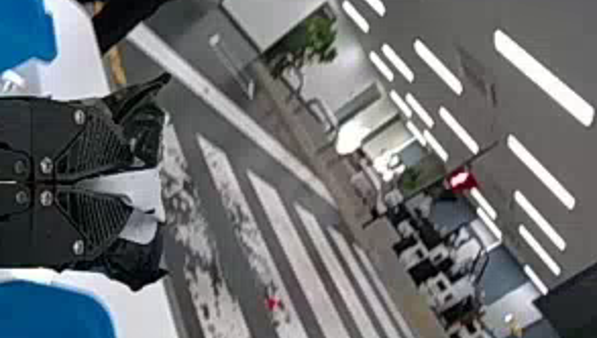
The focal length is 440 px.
Prompt: From this vantage point, how far off is the spot at pixel column 467, row 76?
Response: Approximately 6.31 meters

Prompt: Which is closer: the spot at pixel column 280, row 174, the spot at pixel column 176, row 153?
Response: The spot at pixel column 176, row 153

Prompt: distance camera the spot at pixel column 422, row 322
Response: Approximately 6.81 meters

Prompt: is the spot at pixel column 355, row 288 closer than 2 meters to the camera
Reply YES or NO.
Response: NO

Prompt: What depth does the camera see the spot at pixel column 540, row 113 at?
Response: Approximately 5.00 meters

Prompt: The spot at pixel column 467, row 76 is how far from the spot at pixel column 280, row 174?
Response: Approximately 3.11 meters

